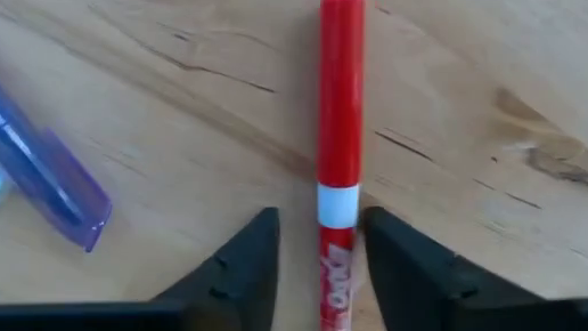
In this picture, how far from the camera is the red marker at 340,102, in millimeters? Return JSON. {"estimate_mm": 71}
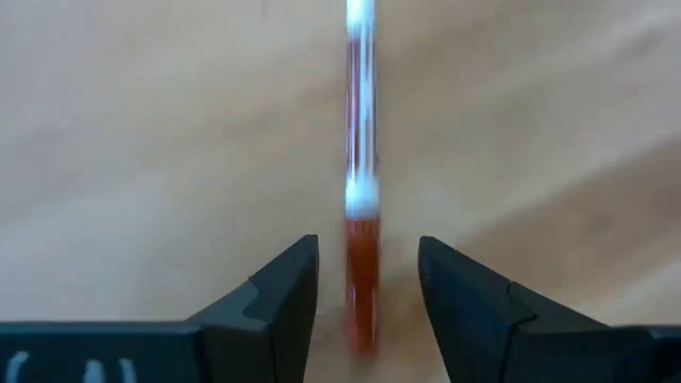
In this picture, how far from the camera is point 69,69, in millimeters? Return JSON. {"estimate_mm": 108}
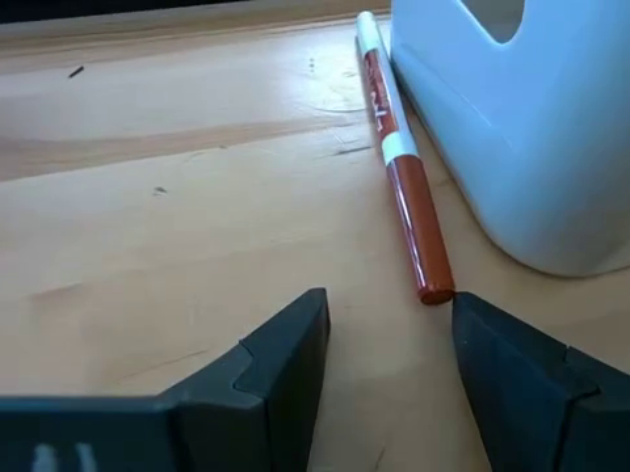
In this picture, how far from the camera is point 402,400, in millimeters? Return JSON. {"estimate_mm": 97}
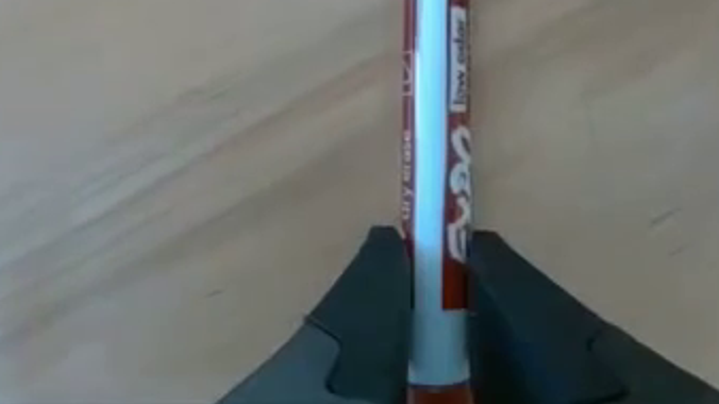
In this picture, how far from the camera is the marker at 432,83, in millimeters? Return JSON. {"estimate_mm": 80}
